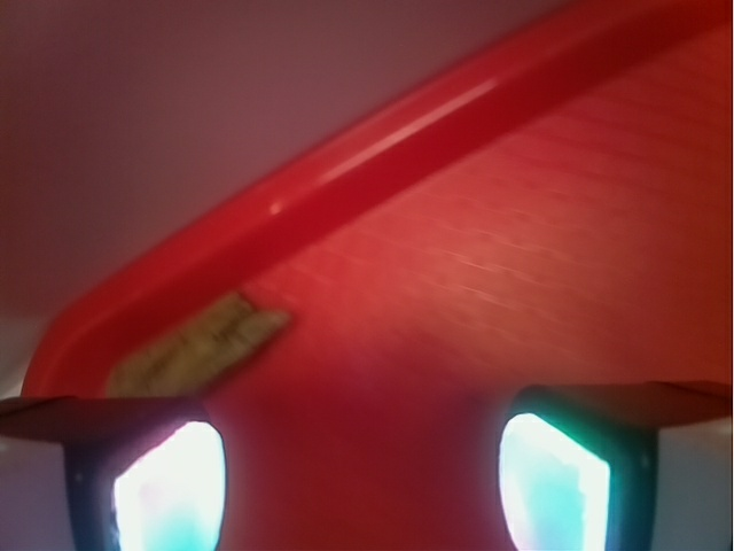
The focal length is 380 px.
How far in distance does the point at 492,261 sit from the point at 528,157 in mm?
31

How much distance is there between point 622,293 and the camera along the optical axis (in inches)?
3.72

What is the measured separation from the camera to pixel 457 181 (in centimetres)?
10.6

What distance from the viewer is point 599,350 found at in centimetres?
9.4

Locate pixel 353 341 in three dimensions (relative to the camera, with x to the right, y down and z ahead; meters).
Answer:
(0.001, 0.017, 0.107)

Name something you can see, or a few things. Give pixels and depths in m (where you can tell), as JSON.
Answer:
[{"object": "tray", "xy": [379, 137]}, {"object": "wood chip", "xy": [197, 348], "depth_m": 0.111}]

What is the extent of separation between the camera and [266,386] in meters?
0.11

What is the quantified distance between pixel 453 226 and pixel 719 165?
75 millimetres

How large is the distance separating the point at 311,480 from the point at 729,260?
0.423ft

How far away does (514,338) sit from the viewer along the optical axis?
0.10 m

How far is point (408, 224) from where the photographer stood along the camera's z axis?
0.11m

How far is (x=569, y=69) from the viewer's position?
99mm

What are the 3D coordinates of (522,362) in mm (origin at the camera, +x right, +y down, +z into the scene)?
(46, 21, 98)

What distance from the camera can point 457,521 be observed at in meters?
0.10

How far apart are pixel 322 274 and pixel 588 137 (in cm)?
8.3
